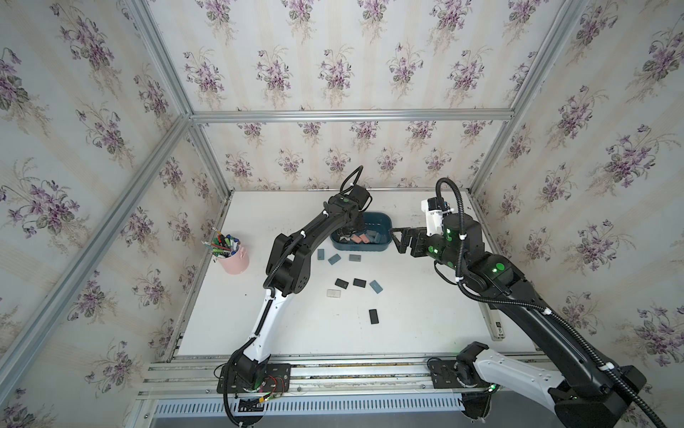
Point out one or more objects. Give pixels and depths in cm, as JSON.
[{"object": "black eraser", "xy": [340, 282], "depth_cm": 92.7}, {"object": "blue eraser", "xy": [378, 289], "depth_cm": 91.1}, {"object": "black eraser", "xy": [373, 316], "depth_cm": 85.1}, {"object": "coloured pens in cup", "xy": [223, 246], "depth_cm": 90.6}]
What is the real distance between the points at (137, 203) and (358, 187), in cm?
60.6
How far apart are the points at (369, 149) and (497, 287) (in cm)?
78.7
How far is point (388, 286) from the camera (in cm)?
91.6
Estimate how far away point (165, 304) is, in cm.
83.5
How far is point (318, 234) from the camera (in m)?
0.64
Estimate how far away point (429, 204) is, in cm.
62.3
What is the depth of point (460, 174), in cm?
121.2
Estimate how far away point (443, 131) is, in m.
1.05
